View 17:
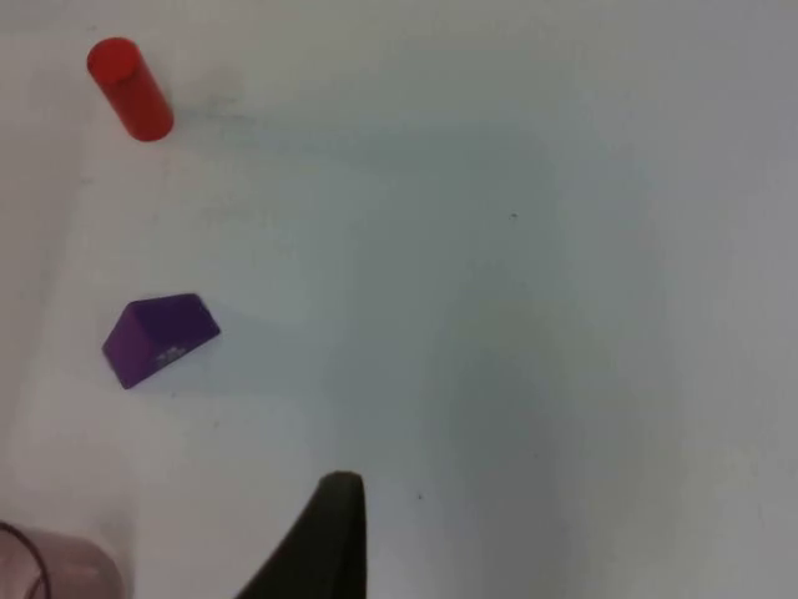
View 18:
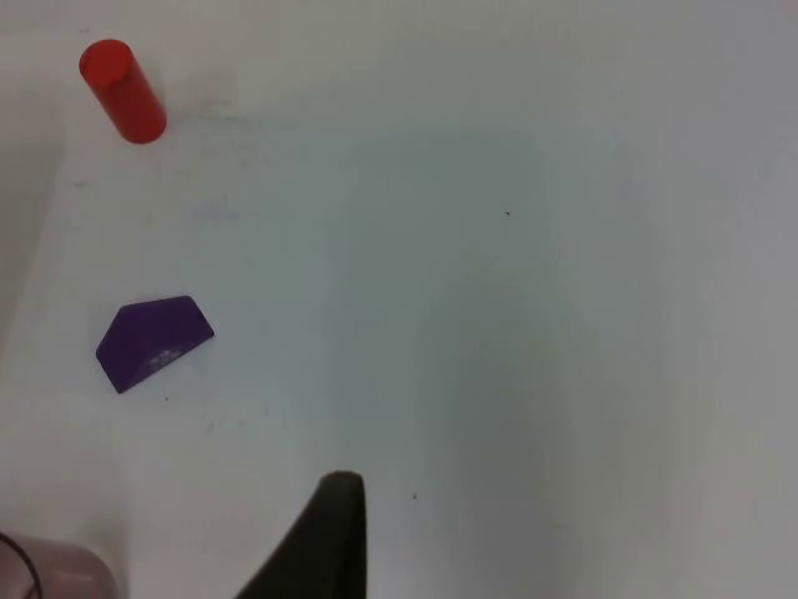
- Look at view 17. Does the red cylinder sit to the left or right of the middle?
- Left.
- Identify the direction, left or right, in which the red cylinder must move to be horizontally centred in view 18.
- Right.
